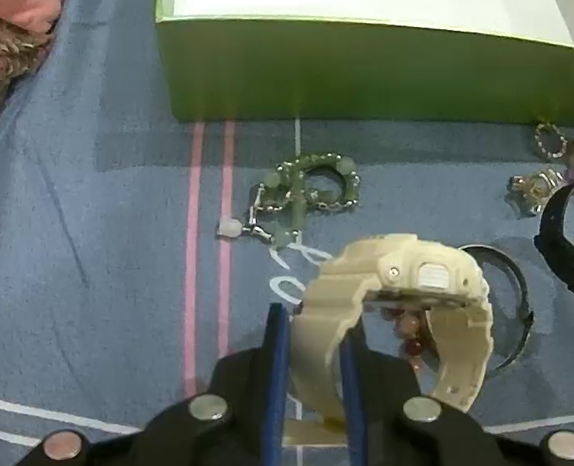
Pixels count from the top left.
closer to camera (the spot at pixel (131, 377) vs the spot at pixel (115, 93)):
The spot at pixel (131, 377).
depth of the spot at pixel (88, 342):
183 mm.
camera range to the spot at pixel (511, 112):
221 mm.
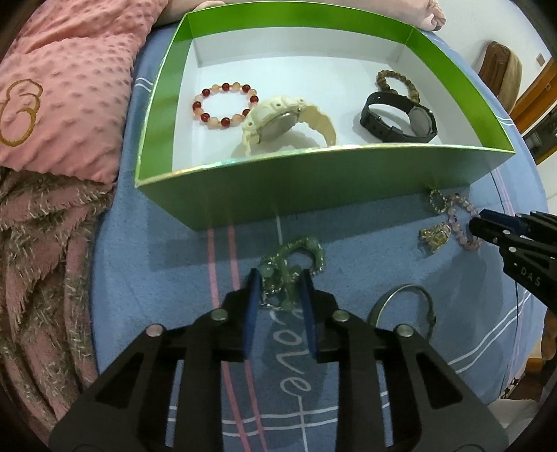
closer to camera (the spot at pixel (235, 272) vs the spot at pixel (155, 186)):
The spot at pixel (155, 186).
depth of the spot at pixel (315, 127):
146 mm.
camera range to the spot at pixel (122, 300):
119 mm.
